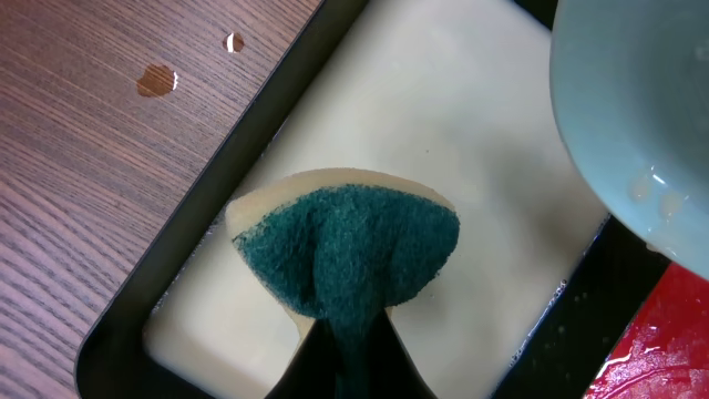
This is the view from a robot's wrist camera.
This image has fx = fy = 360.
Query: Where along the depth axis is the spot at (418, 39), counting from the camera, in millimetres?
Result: 185 mm.
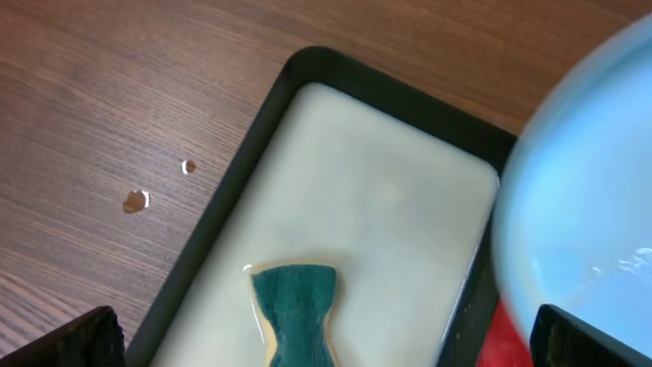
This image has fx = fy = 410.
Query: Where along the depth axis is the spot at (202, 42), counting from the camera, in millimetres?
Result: 325 mm.
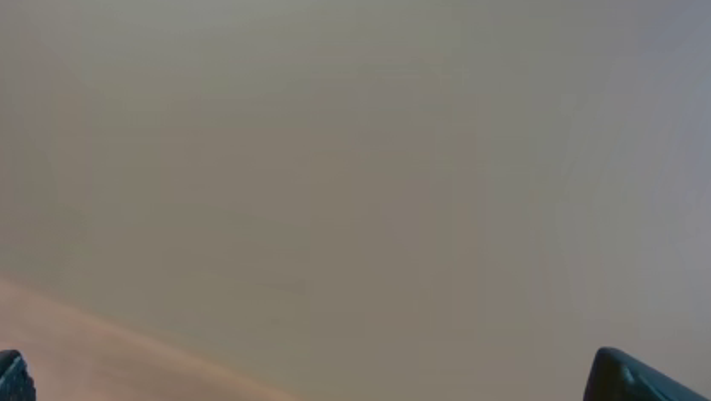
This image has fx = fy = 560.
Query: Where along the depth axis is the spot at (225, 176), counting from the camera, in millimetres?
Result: 603 mm.
